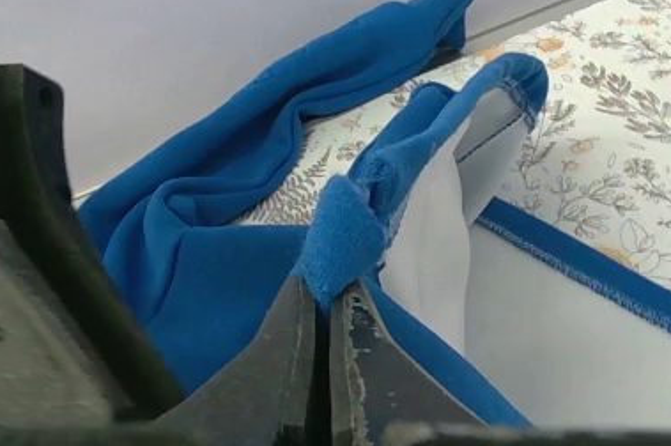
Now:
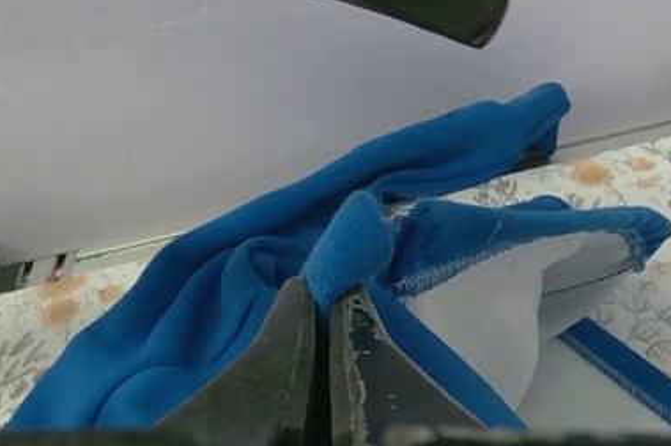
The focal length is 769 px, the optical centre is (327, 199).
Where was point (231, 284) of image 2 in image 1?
[153, 231]
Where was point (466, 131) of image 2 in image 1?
[373, 37]
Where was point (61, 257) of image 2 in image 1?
out of view
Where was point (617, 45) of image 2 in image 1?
out of view
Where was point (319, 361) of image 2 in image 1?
on the gripper
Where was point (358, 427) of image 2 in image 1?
on the gripper
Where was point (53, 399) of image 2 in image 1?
out of view
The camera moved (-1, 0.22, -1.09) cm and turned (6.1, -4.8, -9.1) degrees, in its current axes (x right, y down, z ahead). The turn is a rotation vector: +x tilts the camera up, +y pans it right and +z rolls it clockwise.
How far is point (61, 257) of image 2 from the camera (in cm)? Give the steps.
In image 1: out of view, so can't triangulate
Depth by eye ≈ 68.2 cm
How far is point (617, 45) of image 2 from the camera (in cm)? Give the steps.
In image 1: out of view, so can't triangulate
Depth by eye ≈ 66.2 cm
